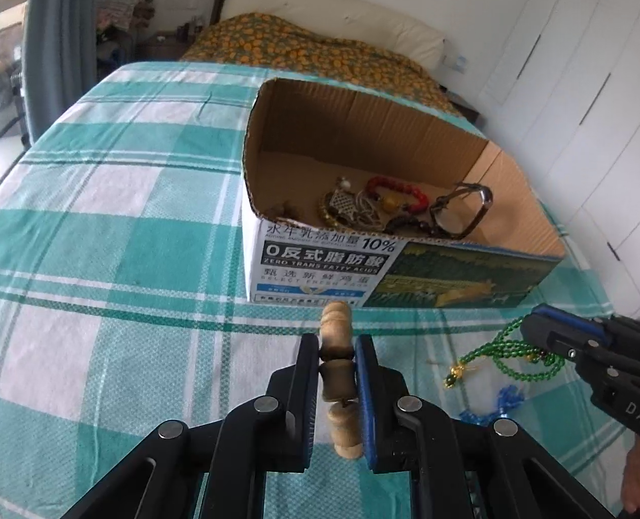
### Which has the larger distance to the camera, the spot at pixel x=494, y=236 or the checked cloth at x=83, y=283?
The spot at pixel x=494, y=236.

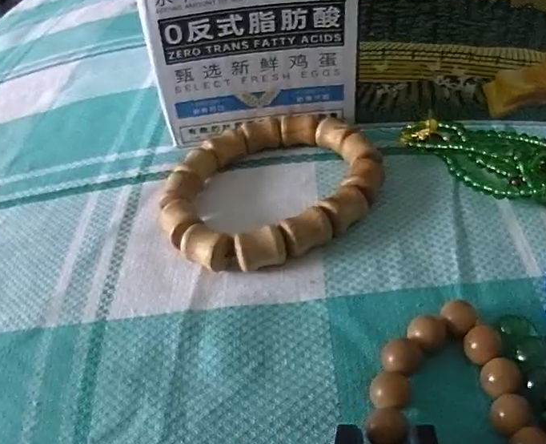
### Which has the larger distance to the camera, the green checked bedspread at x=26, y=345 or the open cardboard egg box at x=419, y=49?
The open cardboard egg box.

